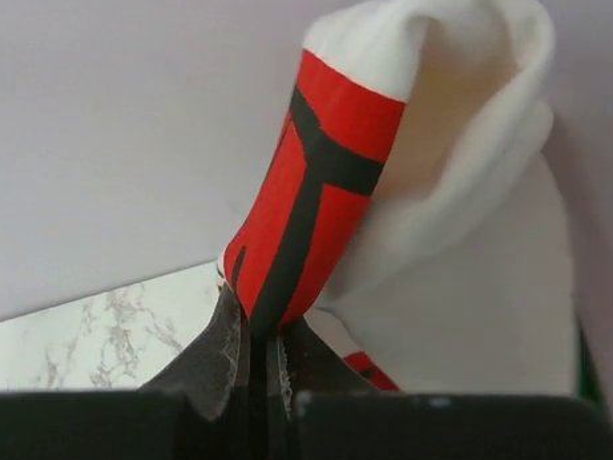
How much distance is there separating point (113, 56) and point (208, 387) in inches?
10.84

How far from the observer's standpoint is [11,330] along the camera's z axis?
2.069 feet

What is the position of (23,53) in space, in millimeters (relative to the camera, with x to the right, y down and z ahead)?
(-166, -104, 291)

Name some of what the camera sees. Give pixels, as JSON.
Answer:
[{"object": "Coca-Cola tee", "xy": [432, 169]}]

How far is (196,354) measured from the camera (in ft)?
0.30

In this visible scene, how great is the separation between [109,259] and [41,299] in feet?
0.48

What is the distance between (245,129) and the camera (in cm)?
37.2

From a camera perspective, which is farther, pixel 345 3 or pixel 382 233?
pixel 345 3

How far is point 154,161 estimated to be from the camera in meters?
0.40

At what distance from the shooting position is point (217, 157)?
399 mm

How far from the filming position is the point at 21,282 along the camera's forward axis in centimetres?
56.3

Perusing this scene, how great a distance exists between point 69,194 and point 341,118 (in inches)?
15.26

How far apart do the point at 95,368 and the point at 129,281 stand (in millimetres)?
102

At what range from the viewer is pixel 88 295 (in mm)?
605

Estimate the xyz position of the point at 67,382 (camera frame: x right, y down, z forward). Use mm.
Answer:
(-268, 170, 562)

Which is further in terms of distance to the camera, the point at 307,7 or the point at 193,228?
the point at 193,228

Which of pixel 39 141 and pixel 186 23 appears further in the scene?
pixel 39 141

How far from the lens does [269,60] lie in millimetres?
316
